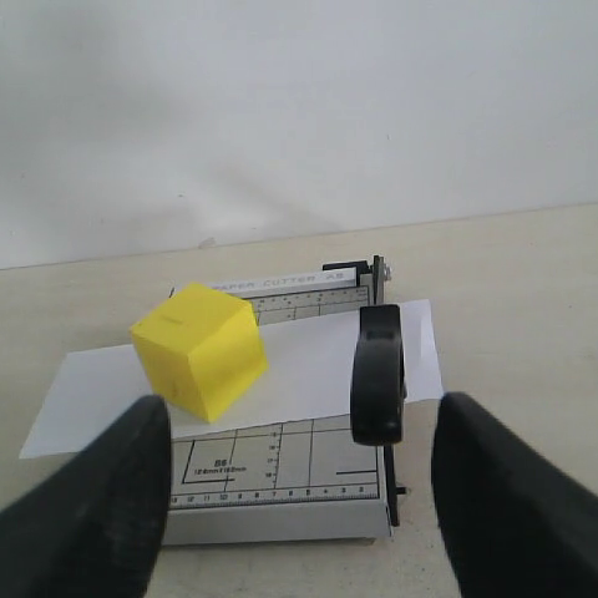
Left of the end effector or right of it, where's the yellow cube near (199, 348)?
My answer: left.

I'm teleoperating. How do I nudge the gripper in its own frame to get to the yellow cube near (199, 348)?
It's 6.2 cm left, 10.6 cm down and 24.1 cm forward in the gripper's frame.

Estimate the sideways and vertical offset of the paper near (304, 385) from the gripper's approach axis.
To line the gripper up with the paper near (304, 385) in its own frame, it should move 0.3 cm right and 14.9 cm down.

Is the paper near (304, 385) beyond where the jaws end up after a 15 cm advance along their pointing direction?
yes

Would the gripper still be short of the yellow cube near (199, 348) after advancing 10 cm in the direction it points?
yes

